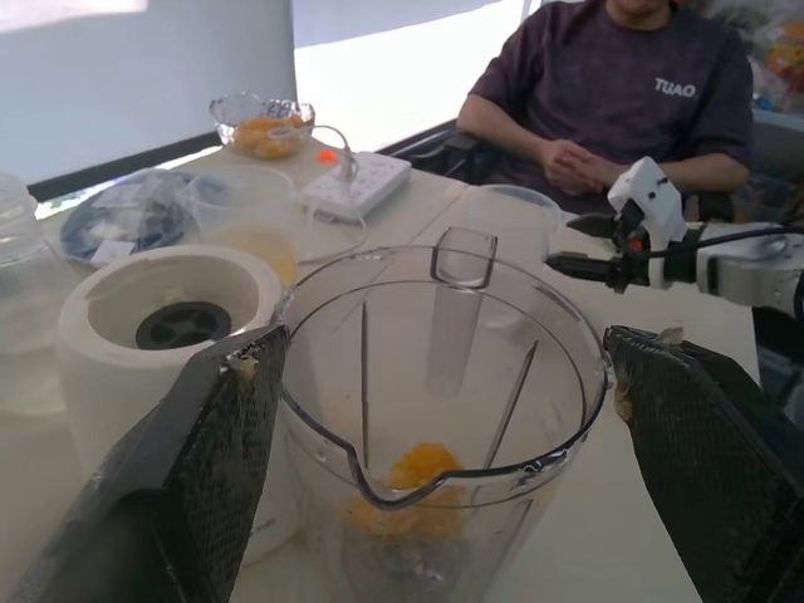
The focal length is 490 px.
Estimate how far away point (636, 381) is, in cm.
8.5
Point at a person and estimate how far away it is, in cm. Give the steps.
Location: (603, 101)
Edges: (462, 106), (751, 106)
Span in pixels = 751 - 462 = 289 px
True span ≈ 57.8 cm
Distance from the camera = focal length · true span / span in pixels = 490 · 57.8 / 289 = 98.0 cm
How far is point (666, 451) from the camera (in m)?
0.079
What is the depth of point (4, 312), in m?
0.337
